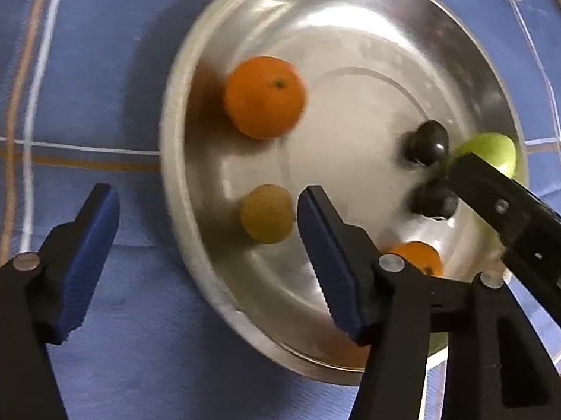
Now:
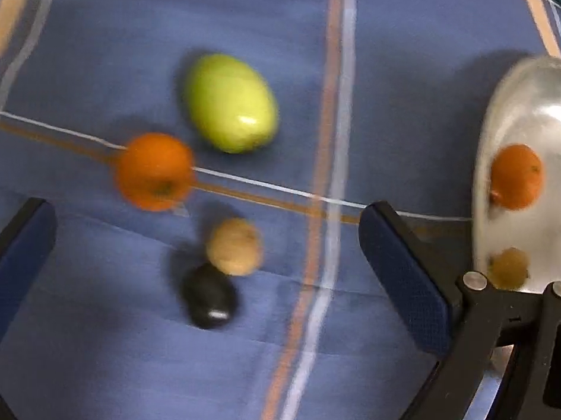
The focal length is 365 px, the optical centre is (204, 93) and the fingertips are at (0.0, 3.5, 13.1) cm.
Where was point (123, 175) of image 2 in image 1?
out of view
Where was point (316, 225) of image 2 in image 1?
[11, 167]
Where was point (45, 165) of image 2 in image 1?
out of view
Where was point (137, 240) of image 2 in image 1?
out of view
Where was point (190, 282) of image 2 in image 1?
out of view
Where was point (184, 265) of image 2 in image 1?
out of view
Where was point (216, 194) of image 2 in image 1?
out of view
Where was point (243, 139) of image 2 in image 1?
out of view
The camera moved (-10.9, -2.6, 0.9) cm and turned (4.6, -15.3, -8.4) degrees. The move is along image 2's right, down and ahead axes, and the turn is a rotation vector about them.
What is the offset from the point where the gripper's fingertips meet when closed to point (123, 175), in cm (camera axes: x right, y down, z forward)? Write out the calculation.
Same point in image 1: out of view, so can't triangulate
Estimated depth ~ 15.2 cm
Right of the camera ~ -3.5 cm
Down from the camera ~ 3.6 cm
From the fingertips = (right, down, depth) - fingertips = (-3.5, 3.6, 15.2) - (0.0, 3.5, 13.1) = (-3.5, 0.1, 2.1) cm
Between the fingers? no
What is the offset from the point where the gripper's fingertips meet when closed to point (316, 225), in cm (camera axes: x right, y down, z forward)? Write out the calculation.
Same point in image 1: (11, 167)
Lens distortion: too large to triangulate
Estimated depth ~ 16.3 cm
Right of the camera ~ 5.5 cm
Down from the camera ~ 6.4 cm
From the fingertips = (right, down, depth) - fingertips = (5.5, 6.4, 16.3) - (0.0, 3.5, 13.1) = (5.5, 2.9, 3.2) cm
Between the fingers? no
